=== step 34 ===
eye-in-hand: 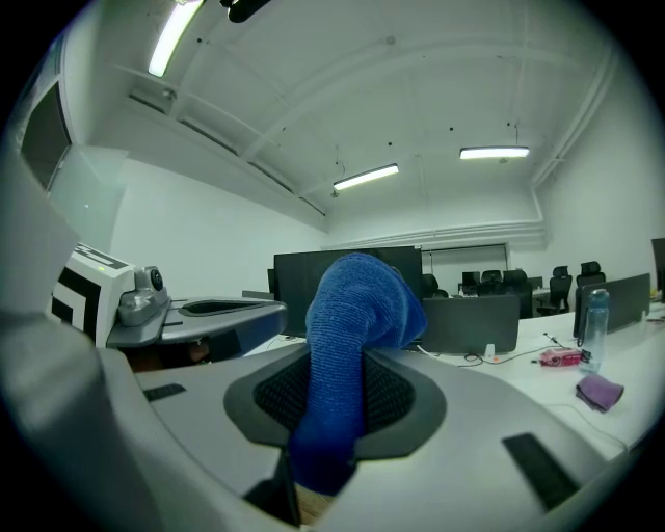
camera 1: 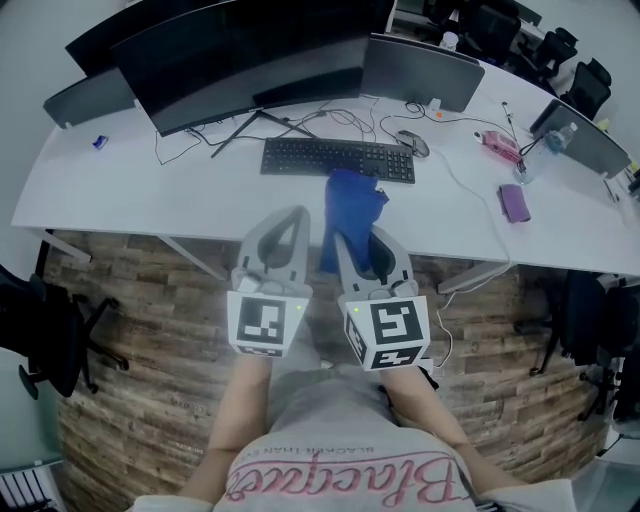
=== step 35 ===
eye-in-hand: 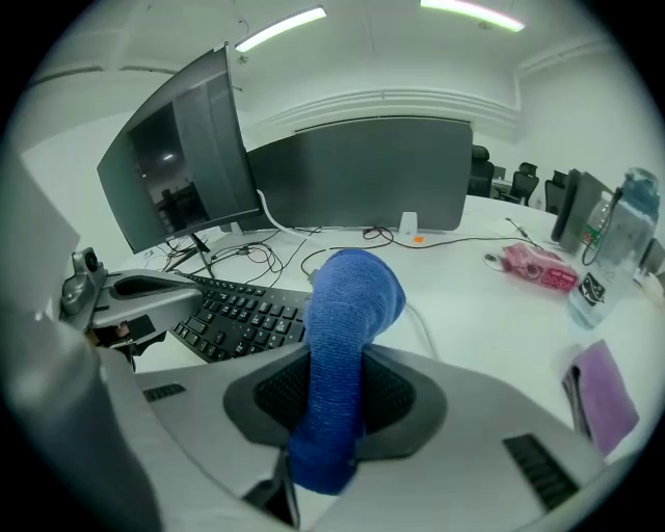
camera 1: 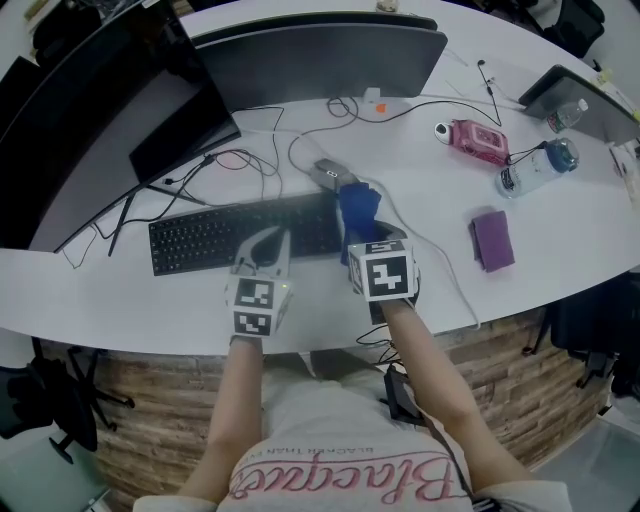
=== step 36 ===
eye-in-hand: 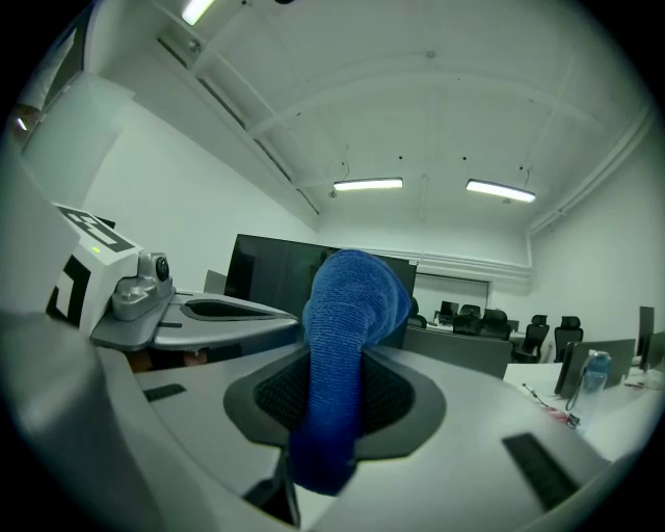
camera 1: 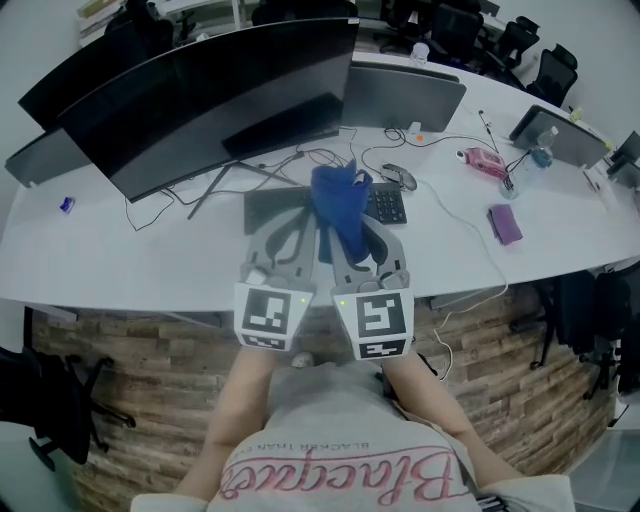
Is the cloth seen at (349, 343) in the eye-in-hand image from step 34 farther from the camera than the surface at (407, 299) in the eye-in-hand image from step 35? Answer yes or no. no
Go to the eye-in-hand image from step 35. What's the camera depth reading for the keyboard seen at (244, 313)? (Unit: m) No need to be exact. about 0.2 m
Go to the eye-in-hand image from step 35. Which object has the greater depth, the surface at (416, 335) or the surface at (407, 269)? the surface at (407, 269)
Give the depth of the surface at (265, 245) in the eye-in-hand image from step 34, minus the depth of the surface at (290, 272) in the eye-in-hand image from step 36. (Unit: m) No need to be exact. 2.3 m
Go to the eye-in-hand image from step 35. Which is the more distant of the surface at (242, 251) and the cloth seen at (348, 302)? the surface at (242, 251)
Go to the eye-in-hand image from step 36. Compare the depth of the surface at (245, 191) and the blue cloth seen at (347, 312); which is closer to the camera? the blue cloth seen at (347, 312)
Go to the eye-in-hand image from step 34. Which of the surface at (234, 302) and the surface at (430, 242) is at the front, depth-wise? the surface at (234, 302)
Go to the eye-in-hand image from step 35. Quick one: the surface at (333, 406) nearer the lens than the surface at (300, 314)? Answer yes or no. yes
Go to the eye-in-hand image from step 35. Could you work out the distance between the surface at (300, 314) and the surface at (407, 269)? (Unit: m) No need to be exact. about 0.2 m
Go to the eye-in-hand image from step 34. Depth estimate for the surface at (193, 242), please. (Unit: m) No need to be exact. about 1.7 m
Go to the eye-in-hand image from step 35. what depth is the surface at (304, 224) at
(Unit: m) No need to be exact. about 0.4 m
